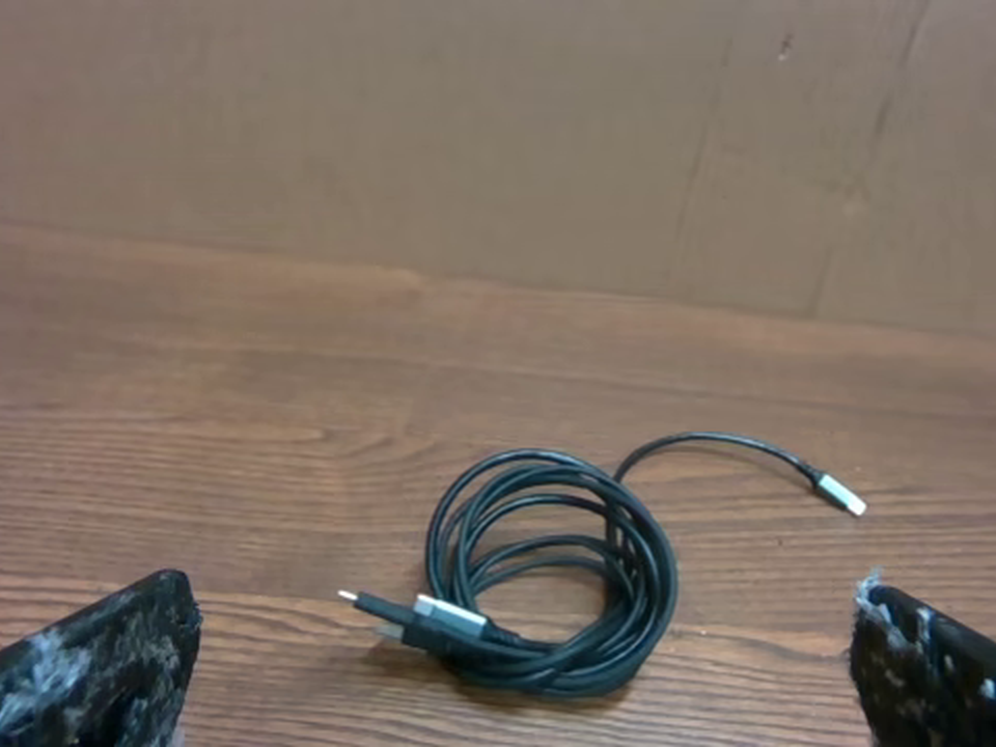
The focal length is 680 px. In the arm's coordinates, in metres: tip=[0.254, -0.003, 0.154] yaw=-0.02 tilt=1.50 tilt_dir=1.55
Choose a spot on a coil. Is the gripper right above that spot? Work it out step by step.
Coil: pixel (550, 571)
Spot straight below the gripper: below the image
Offset right in the image: about 0.030 m
Offset up in the image: about 0.167 m
Image right, in the arm's axes = (cos(yaw), sin(yaw)) = (cos(-0.02), sin(-0.02)) = (1.000, -0.020)
Image up, in the arm's axes = (-sin(yaw), cos(yaw)) = (0.020, 1.000)
Move = offset right * image right + offset up * image up = 0.030 * (1.000, -0.020) + 0.167 * (0.020, 1.000) = (0.033, 0.166) m
New position = tip + move = (0.254, -0.003) + (0.033, 0.166) = (0.287, 0.163) m
Distance to move = sqrt(0.033^2 + 0.166^2) = 0.169 m
Lined up (within 0.02 m)? 0.169 >= 0.02, so no
